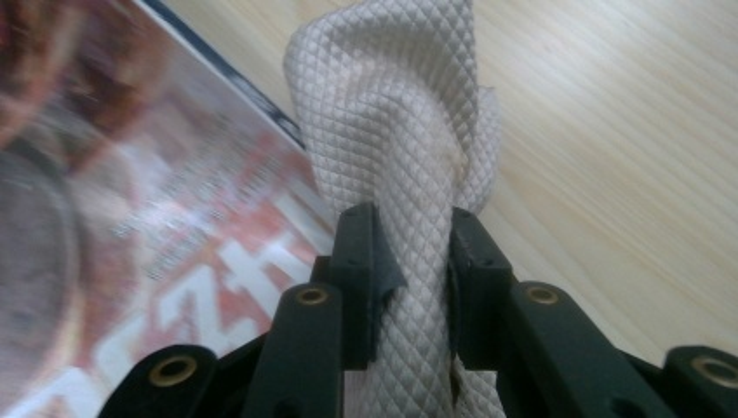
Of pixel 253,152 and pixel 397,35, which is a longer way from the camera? pixel 253,152
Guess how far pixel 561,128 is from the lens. 15.9 cm
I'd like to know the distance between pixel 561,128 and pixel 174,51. 15.9 cm
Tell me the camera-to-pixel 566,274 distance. 13.7 cm
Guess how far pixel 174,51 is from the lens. 14.6 cm
